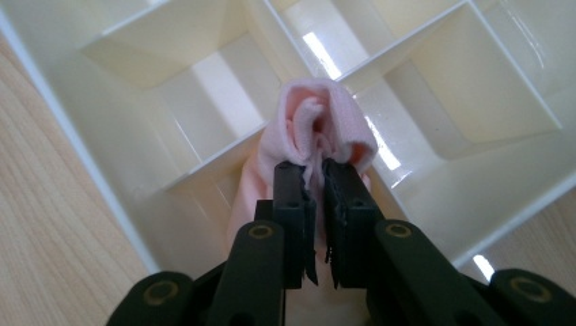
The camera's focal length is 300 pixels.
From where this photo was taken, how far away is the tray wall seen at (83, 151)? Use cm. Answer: 6.8 centimeters.
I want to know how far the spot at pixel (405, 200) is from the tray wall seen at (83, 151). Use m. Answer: 0.134 meters.
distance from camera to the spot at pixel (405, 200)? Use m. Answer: 0.147 meters.
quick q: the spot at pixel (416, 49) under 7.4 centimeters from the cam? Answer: No.
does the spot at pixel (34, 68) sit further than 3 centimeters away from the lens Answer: Yes.
